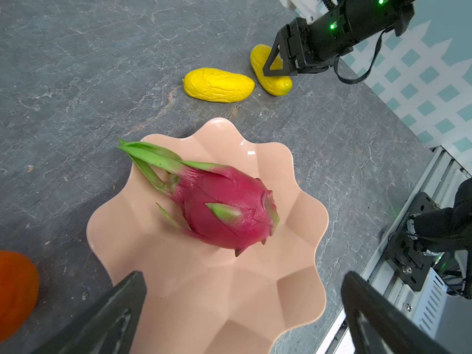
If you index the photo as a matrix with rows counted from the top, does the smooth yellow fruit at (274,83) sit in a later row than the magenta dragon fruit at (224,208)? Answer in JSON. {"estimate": "no"}
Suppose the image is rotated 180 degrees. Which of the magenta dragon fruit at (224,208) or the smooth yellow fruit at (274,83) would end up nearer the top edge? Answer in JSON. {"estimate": "the magenta dragon fruit"}
